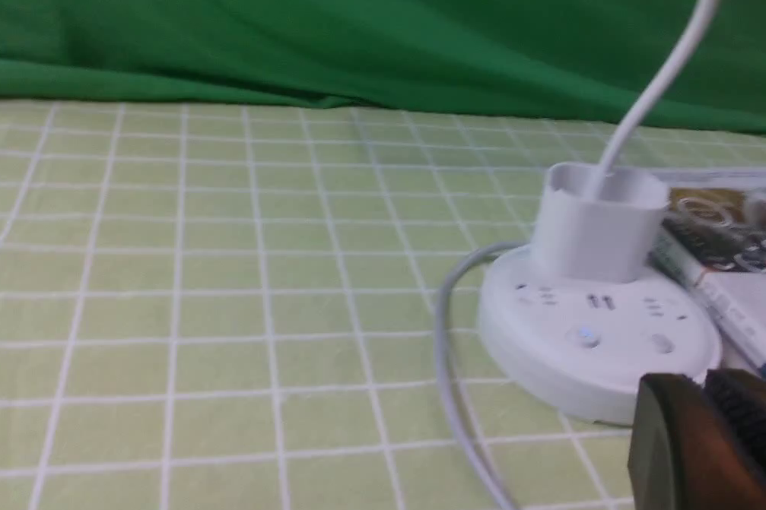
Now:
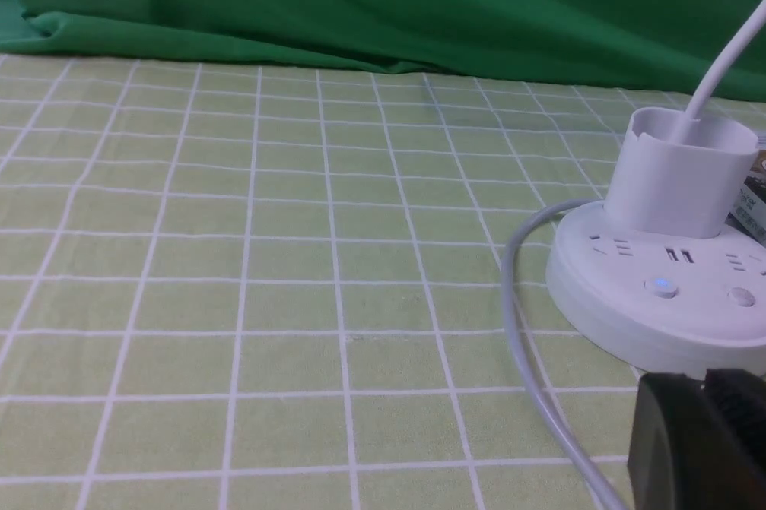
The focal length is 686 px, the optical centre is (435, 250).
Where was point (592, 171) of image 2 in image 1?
[520, 208]
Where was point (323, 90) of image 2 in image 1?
[251, 129]
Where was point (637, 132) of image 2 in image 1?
[554, 188]
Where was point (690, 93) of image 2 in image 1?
[611, 130]
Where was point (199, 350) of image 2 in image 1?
[129, 419]
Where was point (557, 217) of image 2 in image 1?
[488, 260]
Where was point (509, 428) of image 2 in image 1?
[442, 483]
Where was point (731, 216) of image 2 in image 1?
[651, 254]
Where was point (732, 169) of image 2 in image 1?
[644, 222]
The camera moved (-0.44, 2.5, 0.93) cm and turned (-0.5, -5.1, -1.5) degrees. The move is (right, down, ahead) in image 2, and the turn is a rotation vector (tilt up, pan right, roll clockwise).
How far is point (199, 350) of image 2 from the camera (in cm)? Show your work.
In image 1: (129, 419)
Lens distortion: small
Corrected for the turn = (129, 419) rotated by (0.5, 5.1, 1.5) degrees = (196, 400)
Shift in y = 400 − 350 = 50 px
Pixels from centre = 400 − 250 = 150 px
Depth = (focal length × move down − pixels from centre × move ahead) ÷ shift = (686 × 2.5 − 150 × 0.93) ÷ 50 = (1715 − 139.5) ÷ 50 = 1575.5 ÷ 50 = 31.5 cm
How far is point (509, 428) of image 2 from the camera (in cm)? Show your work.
In image 1: (442, 483)
Lens distortion: small
Corrected for the turn = (442, 483) rotated by (0.5, 5.1, 1.5) degrees = (497, 478)
Shift in y = 478 − 428 = 50 px
Pixels from centre = 478 − 250 = 228 px
Depth = (focal length × move down − pixels from centre × move ahead) ÷ shift = (686 × 2.5 − 228 × 0.93) ÷ 50 = (1715 − 212.04) ÷ 50 = 1502.96 ÷ 50 = 30.1 cm
